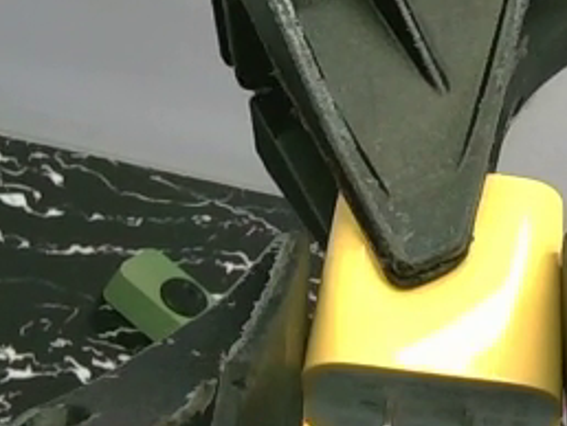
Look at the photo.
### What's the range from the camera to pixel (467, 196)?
13 centimeters

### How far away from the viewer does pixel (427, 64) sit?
14 centimeters

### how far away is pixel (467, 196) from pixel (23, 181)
62 centimeters

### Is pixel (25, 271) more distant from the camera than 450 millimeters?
yes

